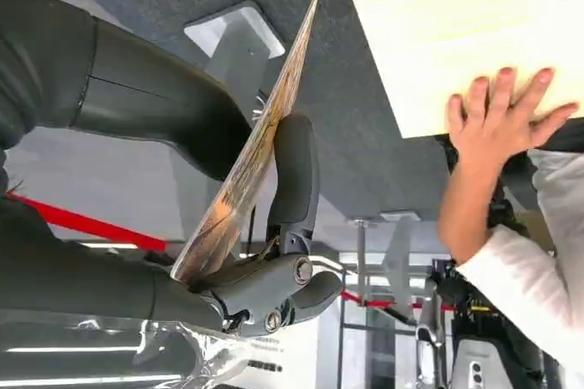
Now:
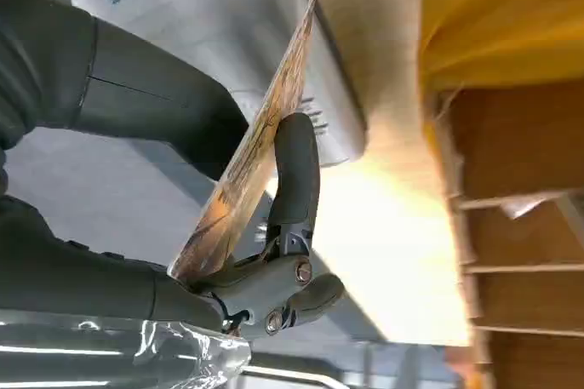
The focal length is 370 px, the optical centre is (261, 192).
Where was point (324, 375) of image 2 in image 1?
[322, 256]
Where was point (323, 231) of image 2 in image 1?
out of view
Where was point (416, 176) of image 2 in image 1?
out of view
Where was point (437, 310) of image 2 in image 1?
[459, 65]
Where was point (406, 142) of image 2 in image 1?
out of view
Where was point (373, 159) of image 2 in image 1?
out of view
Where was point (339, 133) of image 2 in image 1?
out of view
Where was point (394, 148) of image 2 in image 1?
out of view
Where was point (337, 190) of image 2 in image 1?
out of view
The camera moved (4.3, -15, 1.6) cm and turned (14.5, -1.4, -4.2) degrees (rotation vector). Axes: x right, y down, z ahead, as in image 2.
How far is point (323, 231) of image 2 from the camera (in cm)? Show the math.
Match in image 1: out of view, so can't triangulate
Estimated depth ≈ 30.3 cm
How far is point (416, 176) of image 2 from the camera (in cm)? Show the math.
Match in image 1: out of view, so can't triangulate
Estimated depth ≈ 22.4 cm
